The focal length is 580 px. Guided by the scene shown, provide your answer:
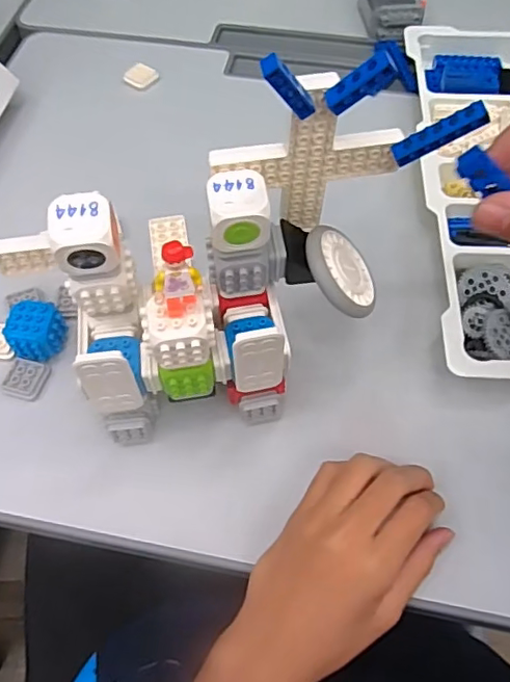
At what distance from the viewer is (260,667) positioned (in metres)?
0.313

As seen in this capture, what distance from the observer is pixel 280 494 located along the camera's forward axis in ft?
1.230

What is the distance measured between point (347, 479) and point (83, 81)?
0.459 meters

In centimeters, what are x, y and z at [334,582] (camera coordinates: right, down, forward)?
(4.1, 12.3, 30.3)

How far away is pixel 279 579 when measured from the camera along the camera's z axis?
322mm

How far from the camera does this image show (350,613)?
0.302 metres

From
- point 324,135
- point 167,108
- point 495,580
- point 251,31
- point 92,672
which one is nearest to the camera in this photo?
point 324,135

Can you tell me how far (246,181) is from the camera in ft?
0.961

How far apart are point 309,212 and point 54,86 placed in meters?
0.351

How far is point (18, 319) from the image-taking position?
1.299 feet

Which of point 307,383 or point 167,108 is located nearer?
point 307,383

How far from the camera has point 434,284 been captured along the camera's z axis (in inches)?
17.68

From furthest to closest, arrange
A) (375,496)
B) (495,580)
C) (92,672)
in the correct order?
(92,672), (495,580), (375,496)

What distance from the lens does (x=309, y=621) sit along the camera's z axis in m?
0.308

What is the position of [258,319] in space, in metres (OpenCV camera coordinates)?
(0.002, -0.013, 0.353)

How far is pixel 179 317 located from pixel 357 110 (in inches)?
14.10

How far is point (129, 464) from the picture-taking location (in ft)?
1.256

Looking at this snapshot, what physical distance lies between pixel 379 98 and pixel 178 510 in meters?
0.425

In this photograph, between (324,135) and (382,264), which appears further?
(382,264)

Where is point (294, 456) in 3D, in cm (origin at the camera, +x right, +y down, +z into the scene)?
(2.6, 7.5, 38.3)

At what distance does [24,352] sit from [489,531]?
32.9 cm

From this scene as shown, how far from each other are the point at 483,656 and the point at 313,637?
29.2cm

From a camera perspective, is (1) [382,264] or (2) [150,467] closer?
(2) [150,467]
